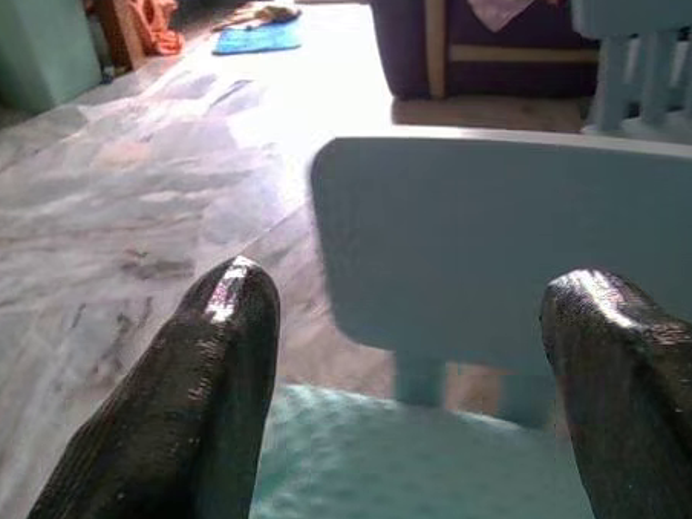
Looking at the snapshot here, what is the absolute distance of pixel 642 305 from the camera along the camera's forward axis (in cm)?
8.3

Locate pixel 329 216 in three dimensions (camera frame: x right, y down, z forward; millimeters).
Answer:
(-13, -34, 494)

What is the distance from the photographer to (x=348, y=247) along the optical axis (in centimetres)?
50.1

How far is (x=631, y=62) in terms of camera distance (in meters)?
1.142

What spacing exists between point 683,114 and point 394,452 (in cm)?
102.8

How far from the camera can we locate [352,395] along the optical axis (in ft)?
1.780

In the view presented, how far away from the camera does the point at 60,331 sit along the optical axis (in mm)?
1293

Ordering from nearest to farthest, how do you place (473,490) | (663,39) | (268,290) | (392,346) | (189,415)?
1. (189,415)
2. (268,290)
3. (473,490)
4. (392,346)
5. (663,39)

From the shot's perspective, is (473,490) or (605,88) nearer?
(473,490)

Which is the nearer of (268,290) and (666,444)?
(666,444)

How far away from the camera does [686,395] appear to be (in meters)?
0.065

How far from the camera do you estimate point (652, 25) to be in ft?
3.440

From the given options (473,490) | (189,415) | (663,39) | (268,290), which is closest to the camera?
(189,415)

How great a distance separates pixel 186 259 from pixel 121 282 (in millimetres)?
146

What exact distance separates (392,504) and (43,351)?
1.039 meters

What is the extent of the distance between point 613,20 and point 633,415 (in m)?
1.124

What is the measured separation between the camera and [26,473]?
1032mm

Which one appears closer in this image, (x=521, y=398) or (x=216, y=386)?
(x=216, y=386)

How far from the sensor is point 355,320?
1.741 feet

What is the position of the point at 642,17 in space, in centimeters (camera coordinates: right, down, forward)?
(49.9, -40.8, 103.7)

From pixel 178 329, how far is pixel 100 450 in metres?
0.019

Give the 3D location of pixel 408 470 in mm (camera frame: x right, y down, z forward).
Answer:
(44, 150, 448)

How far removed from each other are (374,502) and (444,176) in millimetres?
232
